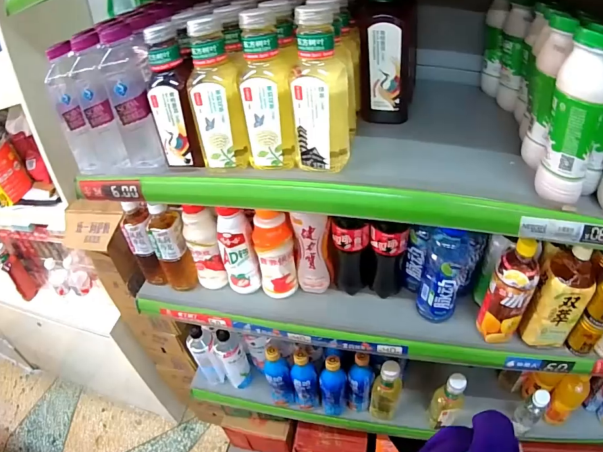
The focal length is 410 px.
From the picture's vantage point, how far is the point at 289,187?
51.4 cm

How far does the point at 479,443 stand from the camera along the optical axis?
343 mm

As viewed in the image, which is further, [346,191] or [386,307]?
[386,307]

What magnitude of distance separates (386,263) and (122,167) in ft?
1.449

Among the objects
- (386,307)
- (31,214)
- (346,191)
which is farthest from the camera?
(31,214)

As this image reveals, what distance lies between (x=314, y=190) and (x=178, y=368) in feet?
3.129

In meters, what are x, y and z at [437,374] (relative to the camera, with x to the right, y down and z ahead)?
(0.308, 0.329, 0.832)

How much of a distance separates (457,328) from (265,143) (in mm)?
437

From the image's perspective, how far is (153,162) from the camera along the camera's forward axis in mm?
537

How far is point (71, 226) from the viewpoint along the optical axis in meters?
0.851

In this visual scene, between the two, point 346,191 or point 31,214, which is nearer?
point 346,191

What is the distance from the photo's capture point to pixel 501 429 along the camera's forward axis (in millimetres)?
361

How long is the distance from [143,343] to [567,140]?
4.027 ft

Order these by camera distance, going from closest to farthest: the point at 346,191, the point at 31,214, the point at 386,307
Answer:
the point at 346,191 → the point at 386,307 → the point at 31,214

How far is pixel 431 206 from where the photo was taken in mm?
475

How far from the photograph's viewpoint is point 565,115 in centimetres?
35.2

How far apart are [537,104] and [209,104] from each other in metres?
0.401

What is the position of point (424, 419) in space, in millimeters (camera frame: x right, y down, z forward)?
(290, 443, 834)

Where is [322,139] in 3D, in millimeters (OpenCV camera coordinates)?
(24, -101, 464)

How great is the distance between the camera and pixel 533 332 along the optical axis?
563 millimetres

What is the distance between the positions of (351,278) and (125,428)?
1282 mm

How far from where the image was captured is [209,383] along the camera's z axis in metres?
0.965
